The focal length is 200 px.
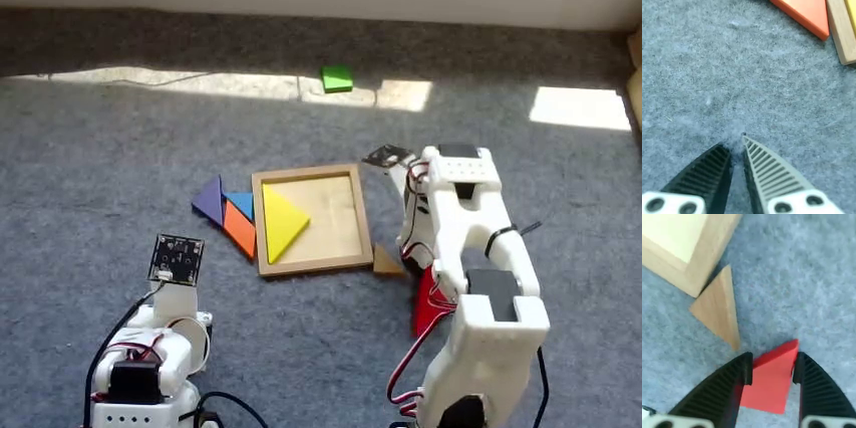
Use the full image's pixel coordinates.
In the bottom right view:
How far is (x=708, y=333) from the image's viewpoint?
12.7 cm

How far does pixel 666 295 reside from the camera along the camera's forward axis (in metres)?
0.118

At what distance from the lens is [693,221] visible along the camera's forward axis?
3.42 inches

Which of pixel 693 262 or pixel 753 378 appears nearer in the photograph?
pixel 693 262

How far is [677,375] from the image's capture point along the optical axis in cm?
16.2

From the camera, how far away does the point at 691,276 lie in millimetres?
96

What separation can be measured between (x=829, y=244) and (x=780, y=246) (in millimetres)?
20

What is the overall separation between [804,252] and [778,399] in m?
0.093

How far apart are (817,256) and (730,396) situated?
2.80 inches

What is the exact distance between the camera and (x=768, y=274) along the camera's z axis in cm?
9.4

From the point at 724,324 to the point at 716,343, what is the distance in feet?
0.095

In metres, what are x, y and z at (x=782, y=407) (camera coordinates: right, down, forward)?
(0.023, 0.059, 0.137)

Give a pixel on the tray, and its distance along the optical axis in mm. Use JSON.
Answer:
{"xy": [705, 258], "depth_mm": 89}

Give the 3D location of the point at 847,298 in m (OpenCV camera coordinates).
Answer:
(0.046, -0.010, 0.090)

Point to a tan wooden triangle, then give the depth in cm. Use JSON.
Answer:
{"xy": [717, 310], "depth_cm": 10.1}

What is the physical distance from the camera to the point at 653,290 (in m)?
0.119

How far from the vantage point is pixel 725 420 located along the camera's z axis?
0.082 m

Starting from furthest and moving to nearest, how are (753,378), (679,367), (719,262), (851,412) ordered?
(679,367) → (753,378) → (719,262) → (851,412)

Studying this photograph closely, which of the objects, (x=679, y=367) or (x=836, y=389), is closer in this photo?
(x=836, y=389)
